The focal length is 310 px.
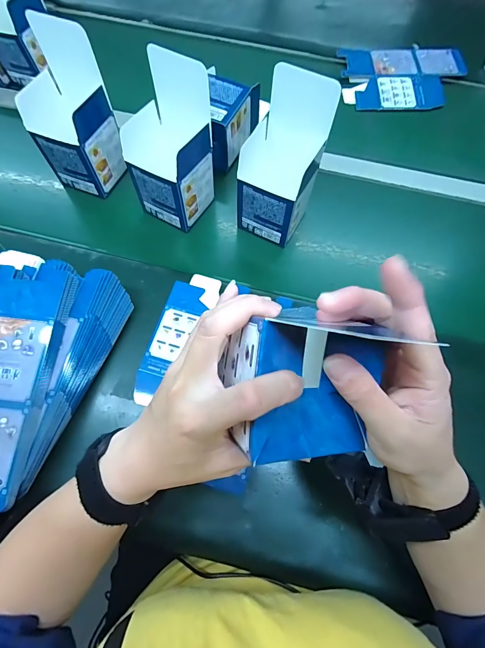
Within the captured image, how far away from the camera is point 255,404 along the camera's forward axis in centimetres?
15.0

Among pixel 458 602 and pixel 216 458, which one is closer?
pixel 216 458

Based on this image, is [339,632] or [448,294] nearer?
[339,632]

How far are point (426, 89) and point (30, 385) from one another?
773 mm

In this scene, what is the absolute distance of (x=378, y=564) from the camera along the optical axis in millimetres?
327

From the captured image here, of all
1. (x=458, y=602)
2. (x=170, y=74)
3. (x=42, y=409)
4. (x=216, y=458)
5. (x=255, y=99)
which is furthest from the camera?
(x=255, y=99)

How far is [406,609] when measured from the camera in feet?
1.039

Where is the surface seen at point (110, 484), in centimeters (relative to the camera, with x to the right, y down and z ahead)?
(-8.5, 10.4, 20.2)

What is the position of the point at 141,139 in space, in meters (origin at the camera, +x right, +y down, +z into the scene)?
(-0.131, -0.239, 0.405)

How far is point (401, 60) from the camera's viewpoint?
0.584 m

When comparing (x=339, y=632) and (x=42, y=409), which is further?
(x=42, y=409)

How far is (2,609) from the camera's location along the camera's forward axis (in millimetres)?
211

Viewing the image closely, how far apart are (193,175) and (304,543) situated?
0.454 m

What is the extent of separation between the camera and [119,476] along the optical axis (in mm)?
200

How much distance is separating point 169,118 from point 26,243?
26.5 centimetres

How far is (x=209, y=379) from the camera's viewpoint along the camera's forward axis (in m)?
0.173

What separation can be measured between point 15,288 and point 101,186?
8.36 inches

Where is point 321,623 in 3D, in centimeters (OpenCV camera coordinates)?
(5.1, 19.4, 20.2)

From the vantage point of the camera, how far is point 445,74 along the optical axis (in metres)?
0.583

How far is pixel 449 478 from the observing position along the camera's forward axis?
7.97 inches

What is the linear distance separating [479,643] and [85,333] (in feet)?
1.414

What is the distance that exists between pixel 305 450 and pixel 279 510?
199 mm

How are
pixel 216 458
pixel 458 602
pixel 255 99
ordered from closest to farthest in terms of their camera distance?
pixel 216 458 < pixel 458 602 < pixel 255 99
